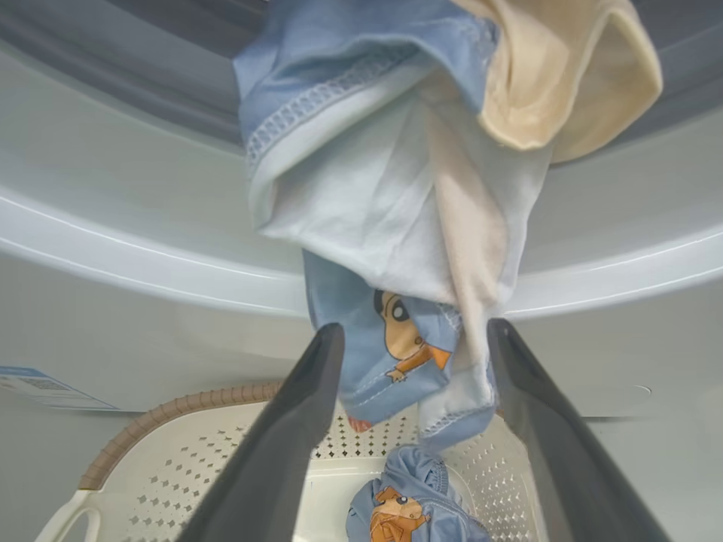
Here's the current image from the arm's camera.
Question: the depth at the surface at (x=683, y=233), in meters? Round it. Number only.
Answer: 0.15

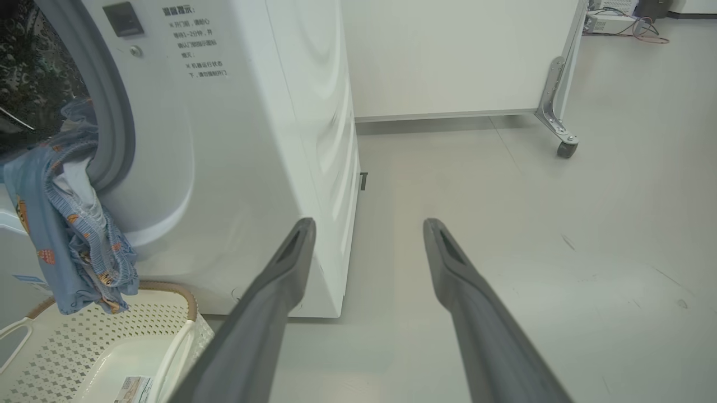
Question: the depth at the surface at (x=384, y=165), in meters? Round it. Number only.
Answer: 0.90

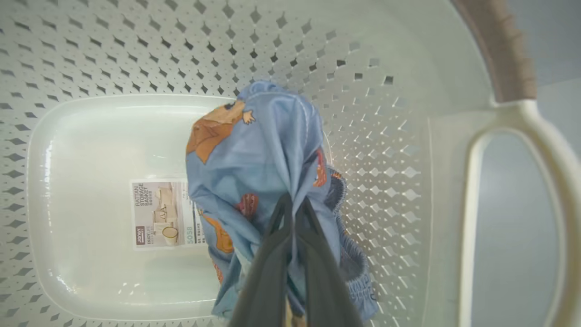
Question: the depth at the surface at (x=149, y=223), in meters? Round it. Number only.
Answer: 0.18

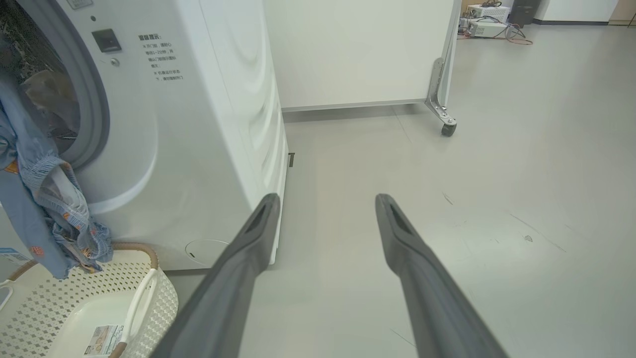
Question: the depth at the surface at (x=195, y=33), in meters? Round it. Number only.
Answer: 0.25

